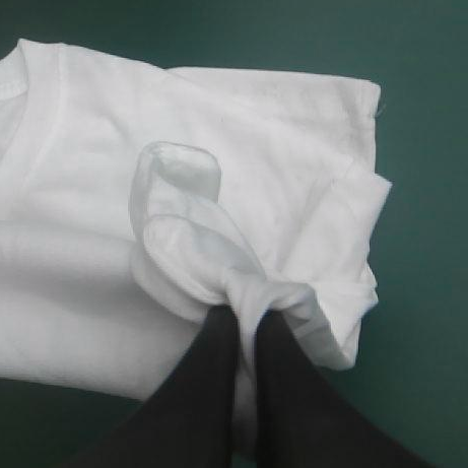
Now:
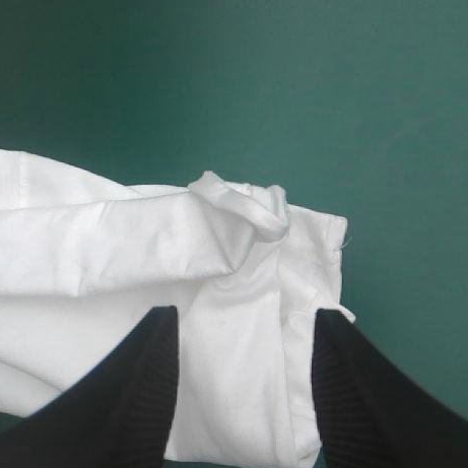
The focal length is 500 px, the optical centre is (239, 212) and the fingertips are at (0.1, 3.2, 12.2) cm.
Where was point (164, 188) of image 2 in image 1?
[203, 69]
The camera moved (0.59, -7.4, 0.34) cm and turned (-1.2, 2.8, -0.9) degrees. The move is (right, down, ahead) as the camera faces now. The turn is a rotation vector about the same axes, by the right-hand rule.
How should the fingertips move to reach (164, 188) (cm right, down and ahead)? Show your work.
In image 1: (203, 69)
Lens distortion: small
Without the rotation = (203, 69) rotated by (1.2, -2.8, 0.9) degrees = (180, 56)
Parallax in y = 56 - 188 = -132 px
Pixels from centre = 56 - 212 = -156 px
Depth = (focal length × move down - pixels from centre × move ahead) / parallax = (500 × (-7.4) - (-156) × 0.34) / (-132) = (-3700 - (-53.04)) / (-132) = -3646.96 / (-132) = 27.6 cm
Right of the camera = (x - centre x) × depth / focal length = (164 - 239) × 27.6 / 500 = -4.1 cm
Down from the camera = (y - centre y) × depth / focal length = (188 - 212) × 27.6 / 500 = -1.3 cm
From the fingertips = (right, down, depth) - fingertips = (-4.1, -1.3, 27.6) - (0.1, 3.2, 12.2) = (-4.2, -4.5, 15.4) cm
Would closing now pinch that exact spot? no
